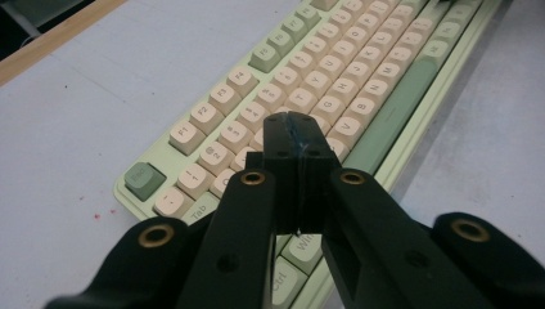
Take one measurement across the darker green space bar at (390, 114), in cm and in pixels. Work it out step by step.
Real size ≈ 1.8 cm
Edges: (381, 108), (404, 124)
Size in pixels = √((404 - 381)² + (124 - 108)²) = 28 px
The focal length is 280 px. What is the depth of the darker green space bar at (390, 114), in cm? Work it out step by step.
Distance = focal length · real size / size in pixels = 280 · 1.8 / 28 = 18.0 cm
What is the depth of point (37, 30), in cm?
126.2
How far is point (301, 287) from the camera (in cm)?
13.6
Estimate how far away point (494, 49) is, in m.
0.226
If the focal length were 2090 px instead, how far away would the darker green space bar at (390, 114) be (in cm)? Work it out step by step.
Distance = focal length · real size / size in pixels = 2090 · 1.8 / 28 = 134.4 cm
